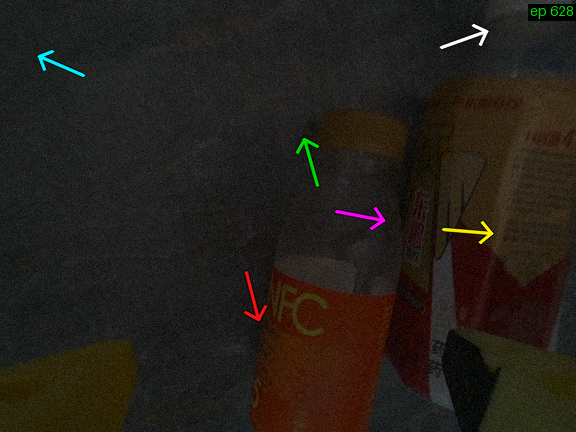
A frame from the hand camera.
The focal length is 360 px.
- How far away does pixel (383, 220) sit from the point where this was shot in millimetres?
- I'd estimate 153 mm.
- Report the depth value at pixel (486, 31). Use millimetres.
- Close to 150 mm.
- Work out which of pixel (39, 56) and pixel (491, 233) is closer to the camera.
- Pixel (491, 233), by the look of it.
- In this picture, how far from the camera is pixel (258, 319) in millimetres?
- Somewhere near 200 mm.
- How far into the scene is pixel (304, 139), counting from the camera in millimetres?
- Roughly 183 mm from the viewpoint.
